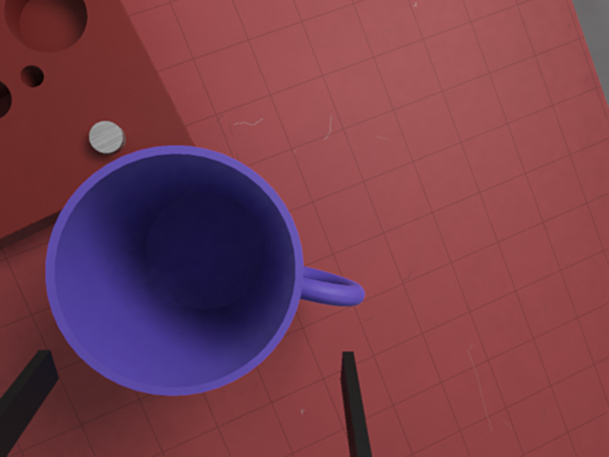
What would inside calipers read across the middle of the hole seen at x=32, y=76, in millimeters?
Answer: 12
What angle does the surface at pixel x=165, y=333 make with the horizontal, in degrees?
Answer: 86
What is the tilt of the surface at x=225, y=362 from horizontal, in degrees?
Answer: 89
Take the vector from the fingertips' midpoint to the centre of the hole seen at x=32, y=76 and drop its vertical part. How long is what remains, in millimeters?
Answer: 163
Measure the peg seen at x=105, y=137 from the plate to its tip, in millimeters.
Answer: 7
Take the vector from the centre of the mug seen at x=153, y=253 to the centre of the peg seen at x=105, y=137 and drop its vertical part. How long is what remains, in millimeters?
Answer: 84
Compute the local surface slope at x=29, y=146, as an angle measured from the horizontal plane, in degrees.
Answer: 0
